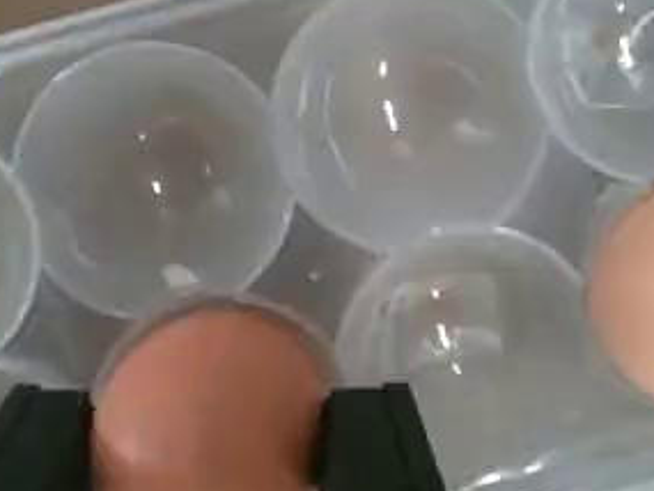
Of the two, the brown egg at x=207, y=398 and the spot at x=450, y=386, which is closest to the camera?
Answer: the brown egg at x=207, y=398
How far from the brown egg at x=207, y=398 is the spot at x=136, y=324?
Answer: approximately 4.1 centimetres
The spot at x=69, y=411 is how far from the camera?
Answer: approximately 13.0 centimetres
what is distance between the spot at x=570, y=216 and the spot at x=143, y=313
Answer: approximately 8.2 centimetres
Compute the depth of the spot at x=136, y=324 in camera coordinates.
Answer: approximately 16.6 centimetres
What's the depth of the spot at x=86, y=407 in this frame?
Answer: approximately 13.4 centimetres
